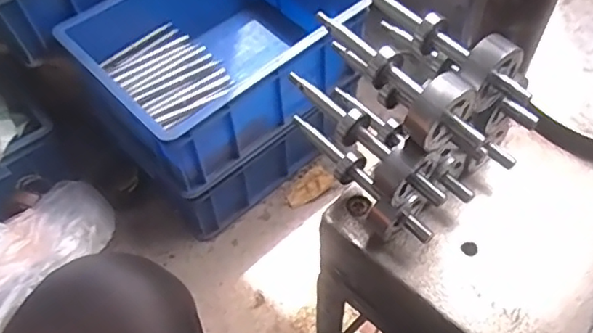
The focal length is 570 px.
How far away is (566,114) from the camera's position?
20.86 inches

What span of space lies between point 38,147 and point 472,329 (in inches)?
30.92

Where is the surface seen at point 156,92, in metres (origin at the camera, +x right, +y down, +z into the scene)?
(-0.219, -0.113, 0.945)

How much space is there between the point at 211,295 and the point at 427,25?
0.624 meters

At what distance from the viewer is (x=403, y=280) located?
45.9 centimetres

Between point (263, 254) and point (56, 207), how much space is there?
328mm

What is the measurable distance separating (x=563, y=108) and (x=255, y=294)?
0.567 m

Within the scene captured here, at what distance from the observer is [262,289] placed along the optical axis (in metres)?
0.926

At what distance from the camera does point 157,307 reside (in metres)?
0.426

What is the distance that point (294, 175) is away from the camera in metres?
1.042

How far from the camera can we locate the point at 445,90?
375 millimetres

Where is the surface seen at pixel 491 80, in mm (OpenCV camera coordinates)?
(140, -59, 406)

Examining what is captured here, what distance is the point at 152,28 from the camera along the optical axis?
0.986m

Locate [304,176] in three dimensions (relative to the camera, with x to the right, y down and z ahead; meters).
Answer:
(0.017, 0.023, 1.031)

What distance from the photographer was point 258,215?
1.009 m

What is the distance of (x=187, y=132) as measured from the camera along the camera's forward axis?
0.779 meters
